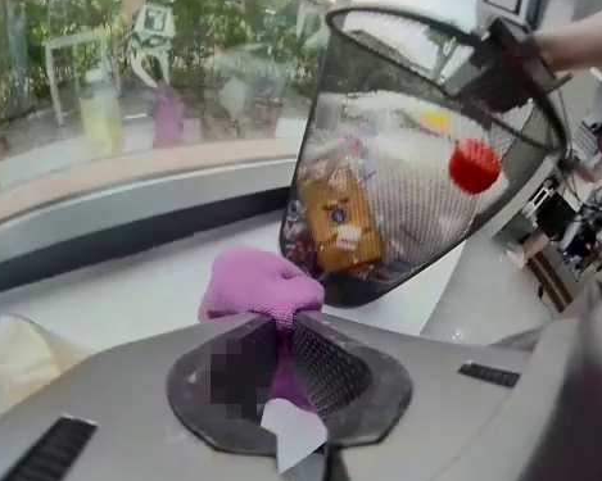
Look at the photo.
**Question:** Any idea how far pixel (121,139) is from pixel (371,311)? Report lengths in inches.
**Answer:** about 15.9 in

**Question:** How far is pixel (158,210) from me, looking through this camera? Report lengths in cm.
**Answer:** about 17.8 cm

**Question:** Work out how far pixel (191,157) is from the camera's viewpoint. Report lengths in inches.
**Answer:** about 9.3 in

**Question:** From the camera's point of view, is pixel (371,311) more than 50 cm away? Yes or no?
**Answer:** no

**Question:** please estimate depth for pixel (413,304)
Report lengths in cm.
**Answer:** about 27.1 cm

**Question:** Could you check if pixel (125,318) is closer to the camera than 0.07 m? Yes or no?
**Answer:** no

